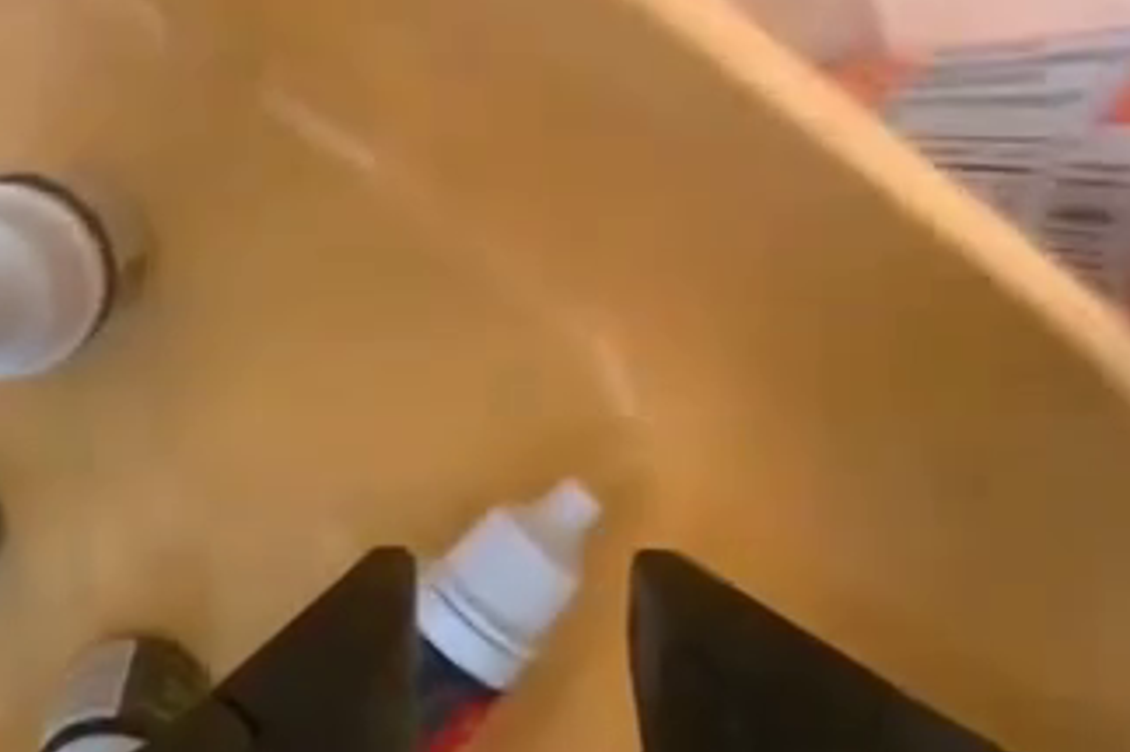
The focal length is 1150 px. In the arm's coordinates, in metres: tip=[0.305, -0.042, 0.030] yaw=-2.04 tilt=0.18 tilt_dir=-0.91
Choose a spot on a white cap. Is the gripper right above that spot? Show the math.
White cap: pixel (526, 543)
Going straight down, the gripper lands at: (498, 535)
Offset right in the picture ≈ 0.004 m
Offset up in the picture ≈ 0.000 m
Picture right, in the arm's axes = (cos(yaw), sin(yaw)) = (cos(-2.04), sin(-2.04)) = (-0.452, -0.892)
Picture up, in the arm's axes = (-sin(yaw), cos(yaw)) = (0.892, -0.452)
Move = offset right * picture right + offset up * picture up = 0.004 * (-0.452, -0.892) + 0.000 * (0.892, -0.452) = (-0.002, -0.004) m
Target = tip + move = (0.305, -0.042) + (-0.002, -0.004) = (0.303, -0.046) m
Length of the move = sqrt((-0.002)^2 + (-0.004)^2) = 0.004 m
Lined up (within 0.02 m)? 0.004 < 0.02, so yes
